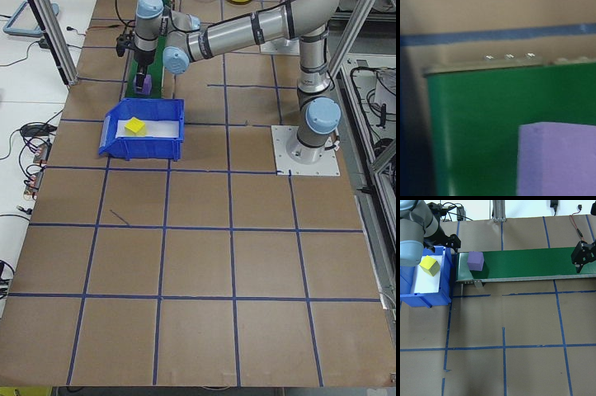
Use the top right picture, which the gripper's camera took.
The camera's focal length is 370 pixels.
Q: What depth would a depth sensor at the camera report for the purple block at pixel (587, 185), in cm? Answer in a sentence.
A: The distance from the camera to the purple block at pixel (587, 185) is 21.8cm.
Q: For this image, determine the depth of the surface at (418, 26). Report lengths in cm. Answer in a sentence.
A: The photo places the surface at (418, 26) at a depth of 31.2cm.
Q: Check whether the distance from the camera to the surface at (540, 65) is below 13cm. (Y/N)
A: N
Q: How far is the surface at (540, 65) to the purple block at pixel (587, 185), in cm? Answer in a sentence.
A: The 3D distance between the surface at (540, 65) and the purple block at pixel (587, 185) comes to 8.3cm.
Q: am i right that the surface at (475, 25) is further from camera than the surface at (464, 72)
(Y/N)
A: Y
